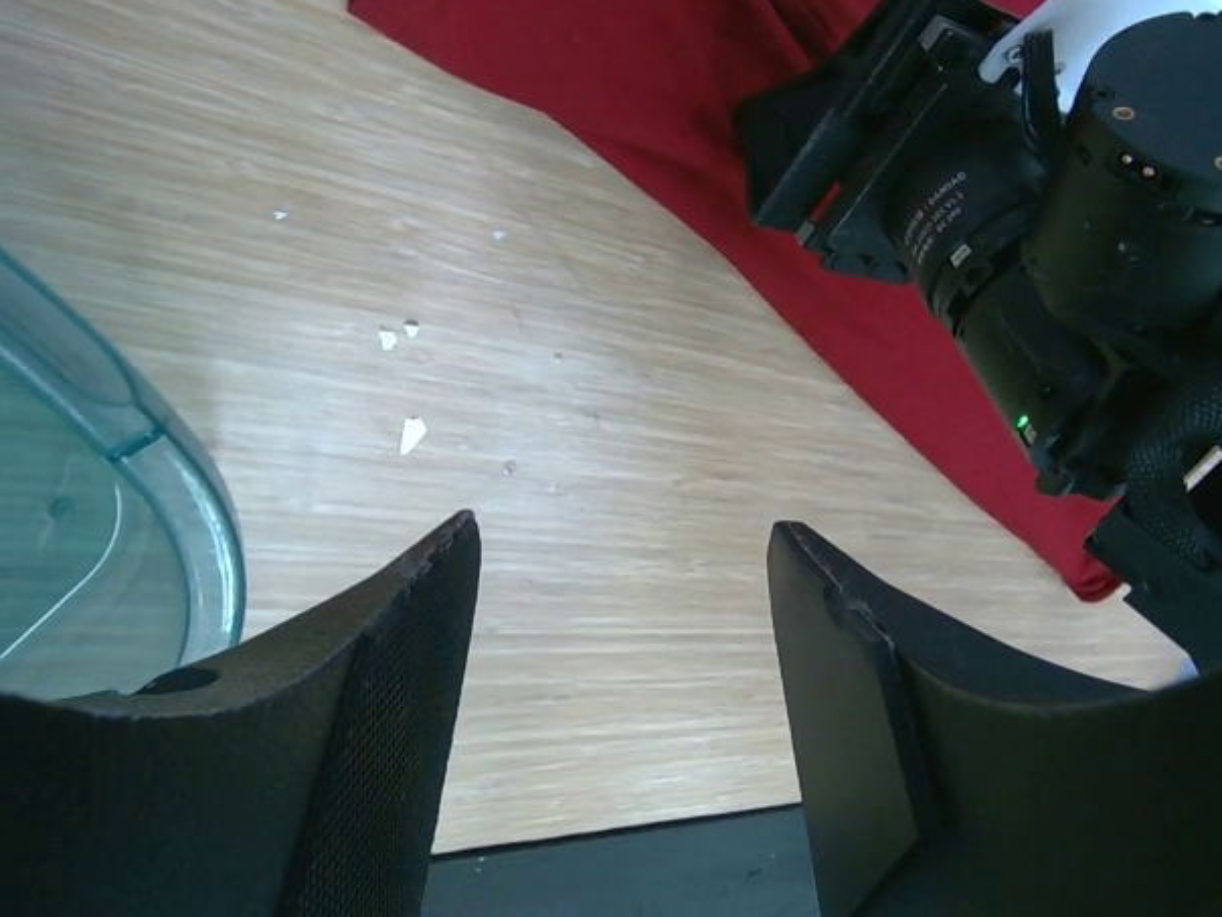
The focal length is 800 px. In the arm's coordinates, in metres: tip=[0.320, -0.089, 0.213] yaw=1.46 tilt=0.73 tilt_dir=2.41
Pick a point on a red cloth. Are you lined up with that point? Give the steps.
Red cloth: pixel (638, 45)
Going straight down, the gripper lands at: (403, 346)
Gap right in the image: about 0.099 m
Gap up in the image: about 0.117 m
Image right, in the arm's axes = (cos(yaw), sin(yaw)) = (cos(1.46), sin(1.46)) = (0.111, 0.994)
Image up, in the arm's axes = (-sin(yaw), cos(yaw)) = (-0.994, 0.111)
Move = gap right * image right + gap up * image up = 0.099 * (0.111, 0.994) + 0.117 * (-0.994, 0.111) = (-0.105, 0.111) m
Target = tip + move = (0.320, -0.089) + (-0.105, 0.111) = (0.215, 0.022) m
Distance to move = sqrt((-0.105)^2 + 0.111^2) = 0.153 m
Lined up (within 0.02 m)? 0.153 >= 0.02, so no
